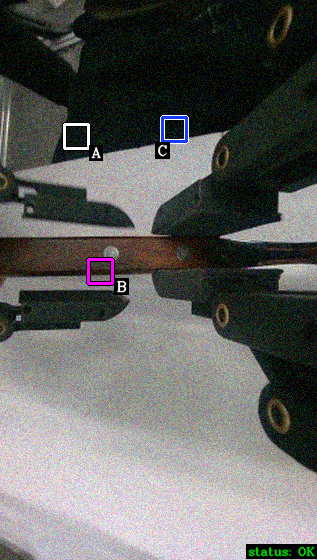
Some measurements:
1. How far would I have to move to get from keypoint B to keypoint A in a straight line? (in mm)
213 mm
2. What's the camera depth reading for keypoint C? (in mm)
226 mm
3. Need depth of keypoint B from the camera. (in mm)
94 mm
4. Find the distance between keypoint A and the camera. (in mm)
257 mm
